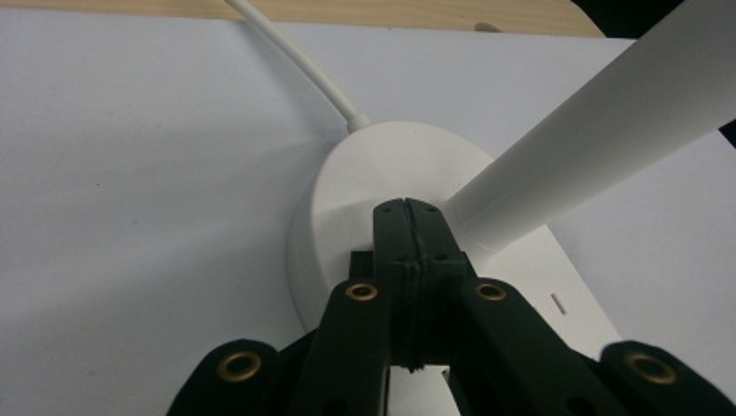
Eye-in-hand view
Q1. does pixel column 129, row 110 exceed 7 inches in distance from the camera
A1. No

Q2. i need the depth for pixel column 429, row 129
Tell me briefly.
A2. About 5.9 inches.

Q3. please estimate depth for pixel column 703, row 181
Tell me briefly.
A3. About 12.8 inches.

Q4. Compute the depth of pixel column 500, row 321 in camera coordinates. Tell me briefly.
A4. It's about 2.5 inches away.

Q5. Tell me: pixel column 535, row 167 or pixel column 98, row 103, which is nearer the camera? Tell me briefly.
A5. I'd say pixel column 535, row 167.

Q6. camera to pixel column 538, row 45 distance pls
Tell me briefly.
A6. Pixel column 538, row 45 sits about 12.3 inches away.

